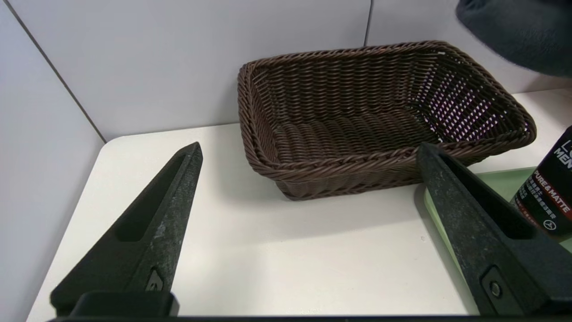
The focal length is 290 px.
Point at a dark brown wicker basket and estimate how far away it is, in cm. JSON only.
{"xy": [380, 120], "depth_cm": 43.2}
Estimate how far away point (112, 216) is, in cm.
35.3
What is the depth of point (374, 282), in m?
0.287
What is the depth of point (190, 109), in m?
0.431
